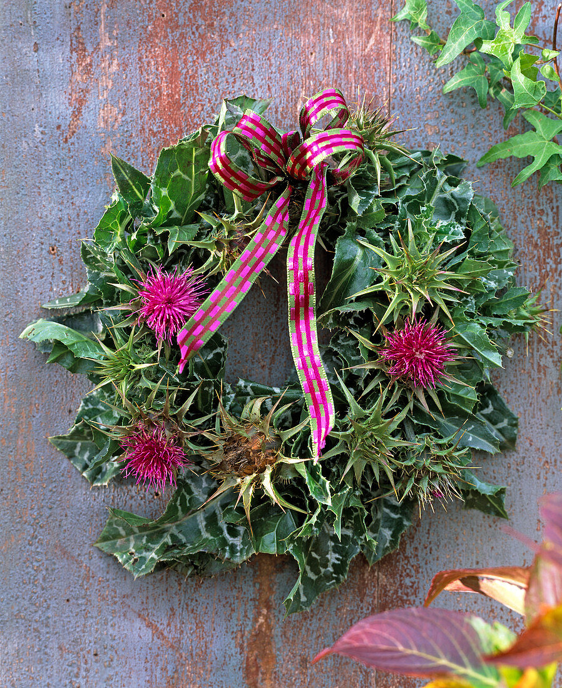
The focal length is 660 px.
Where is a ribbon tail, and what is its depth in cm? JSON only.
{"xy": [308, 314], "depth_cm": 50.7}
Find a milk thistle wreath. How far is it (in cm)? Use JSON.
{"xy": [340, 390], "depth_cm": 52.9}
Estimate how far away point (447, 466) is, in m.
0.516
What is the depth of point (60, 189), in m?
0.590
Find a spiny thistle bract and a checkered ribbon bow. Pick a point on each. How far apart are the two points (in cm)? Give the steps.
Spiny thistle bract: at (417, 276), depth: about 49.2 cm
Checkered ribbon bow: at (274, 232), depth: about 51.0 cm
Difference in the image plane: about 11.4 cm
Depth difference = 51.0 - 49.2 = 1.8 cm
Distance = sqrt(difference in the image plane^2 + depth difference^2) = sqrt(11.4^2 + 1.8^2) = 11.5 cm
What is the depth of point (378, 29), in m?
0.583
